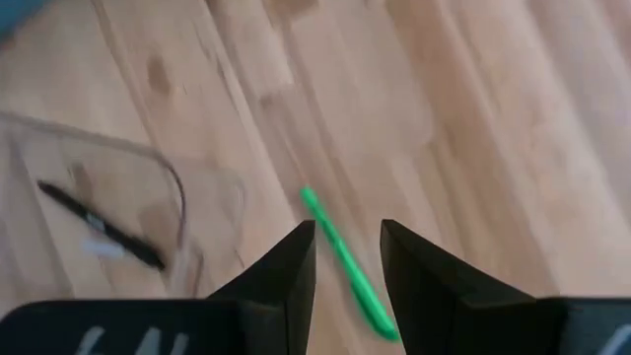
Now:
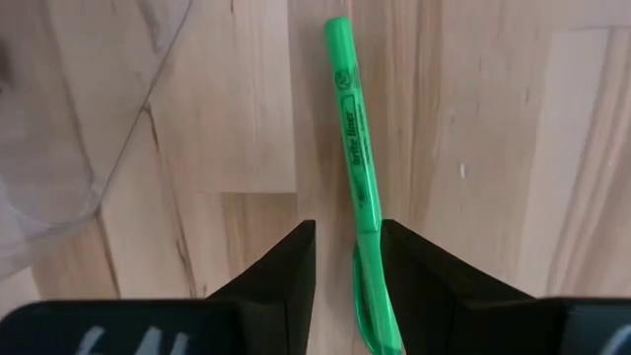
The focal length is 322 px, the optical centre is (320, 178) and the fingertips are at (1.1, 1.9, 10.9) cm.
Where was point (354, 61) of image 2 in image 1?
[316, 200]
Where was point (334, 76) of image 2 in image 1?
[310, 209]
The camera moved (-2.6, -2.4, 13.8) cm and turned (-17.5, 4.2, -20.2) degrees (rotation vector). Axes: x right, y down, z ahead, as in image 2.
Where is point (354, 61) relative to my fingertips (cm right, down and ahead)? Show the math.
In image 1: (316, 200)
Lens distortion: small
Without the rotation = (316, 200) rotated by (17.5, -4.2, 20.2) degrees = (302, 95)
Disparity in x = 302 - 354 = -52 px
Pixels from centre = 302 - 320 = -18 px
Depth = (focal length * move right - pixels from centre * move ahead) / disparity = (322 * (-2.6) - (-18) * 13.8) / (-52) = (-837.2 - (-248.4)) / (-52) = -588.8 / (-52) = 11.3 cm
Right of the camera = (x - centre x) * depth / focal length = (354 - 320) * 11.3 / 322 = 1.2 cm
Down from the camera = (y - centre y) * depth / focal length = (61 - 178) * 11.3 / 322 = -4.1 cm
From the fingertips = (right, down, depth) - fingertips = (1.2, -4.1, 11.3) - (1.1, 1.9, 10.9) = (0.1, -6.0, 0.4) cm
If I closed now, would that point be between the fingertips? no
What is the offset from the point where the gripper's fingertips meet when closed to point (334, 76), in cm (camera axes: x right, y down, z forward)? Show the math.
In image 1: (310, 209)
Lens distortion: small
Without the rotation = (310, 209) rotated by (17.5, -4.2, 20.2) degrees = (293, 102)
Disparity in x = 293 - 334 = -41 px
Pixels from centre = 293 - 320 = -27 px
Depth = (focal length * move right - pixels from centre * move ahead) / disparity = (322 * (-2.6) - (-27) * 13.8) / (-41) = (-837.2 - (-372.6)) / (-41) = -464.6 / (-41) = 11.3 cm
Right of the camera = (x - centre x) * depth / focal length = (334 - 320) * 11.3 / 322 = 0.5 cm
Down from the camera = (y - centre y) * depth / focal length = (76 - 178) * 11.3 / 322 = -3.6 cm
From the fingertips = (right, down, depth) - fingertips = (0.5, -3.6, 11.3) - (1.1, 1.9, 10.9) = (-0.6, -5.5, 0.4) cm
If I closed now, would that point be between the fingertips? no
